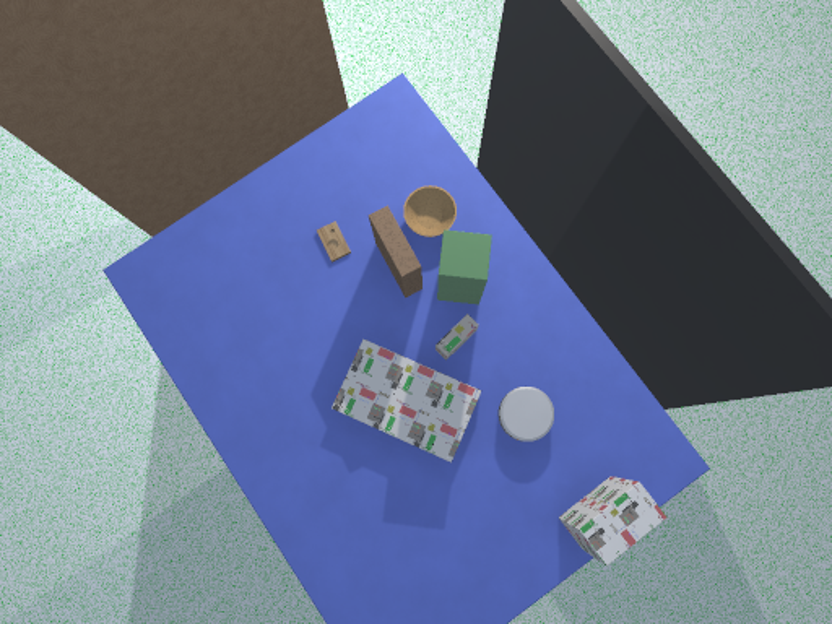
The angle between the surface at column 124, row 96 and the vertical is 0 deg.
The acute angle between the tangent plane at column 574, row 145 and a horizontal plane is 90 deg.
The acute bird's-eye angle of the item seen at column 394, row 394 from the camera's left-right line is 24 deg.
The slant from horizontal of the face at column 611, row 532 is 0 deg.
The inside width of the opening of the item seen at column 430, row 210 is 3.2 inches.
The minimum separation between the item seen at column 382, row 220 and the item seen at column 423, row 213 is 1.0 inches.
